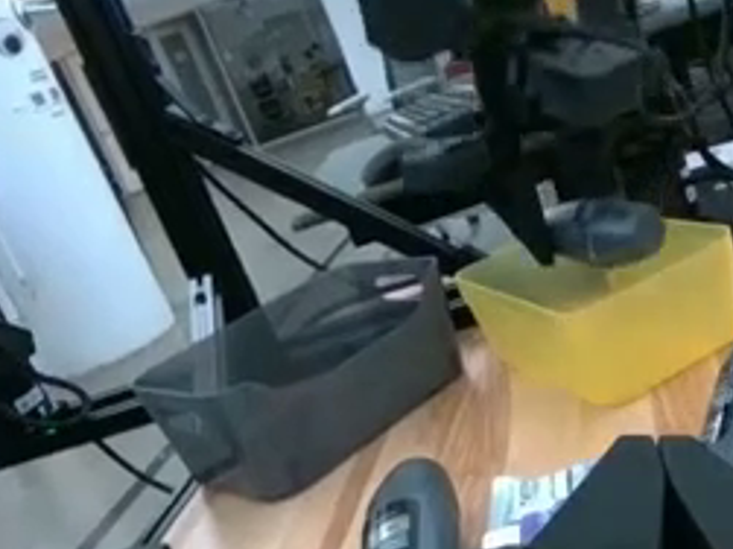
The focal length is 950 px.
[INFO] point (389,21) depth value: 502 millimetres
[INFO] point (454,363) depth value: 688 millimetres
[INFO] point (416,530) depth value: 431 millimetres
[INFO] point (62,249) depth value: 4092 millimetres
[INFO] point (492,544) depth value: 450 millimetres
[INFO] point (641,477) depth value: 87 millimetres
